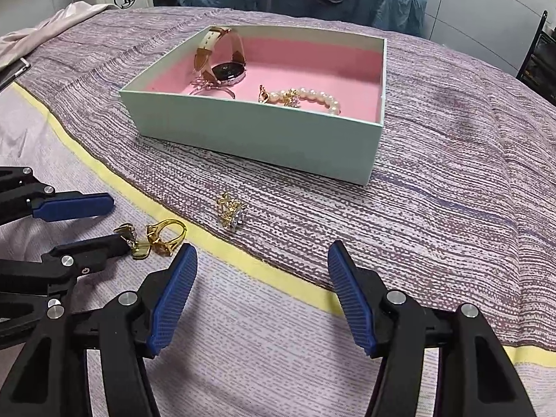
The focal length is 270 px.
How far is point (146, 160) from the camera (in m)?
0.200
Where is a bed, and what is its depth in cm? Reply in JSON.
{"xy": [481, 189], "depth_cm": 14.9}
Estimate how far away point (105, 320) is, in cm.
6.1
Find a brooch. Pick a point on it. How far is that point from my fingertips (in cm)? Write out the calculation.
Where the fingertips would meet: at (265, 250), depth ≈ 12.9 cm
Brooch: at (232, 213), depth ≈ 15.2 cm
Ahead = object depth − fingertip depth = 15.2 − 12.9 = 2.3 cm
Right of the fingertips ≈ -1.9 cm
Down from the fingertips ≈ -1.6 cm
Straight-line distance = √(ahead² + right² + down²) = √(2.3² + (-1.9)² + (-1.6)²) = 3.4 cm
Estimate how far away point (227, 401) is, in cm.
8.6
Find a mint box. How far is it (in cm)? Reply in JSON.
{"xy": [264, 132], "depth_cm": 16.4}
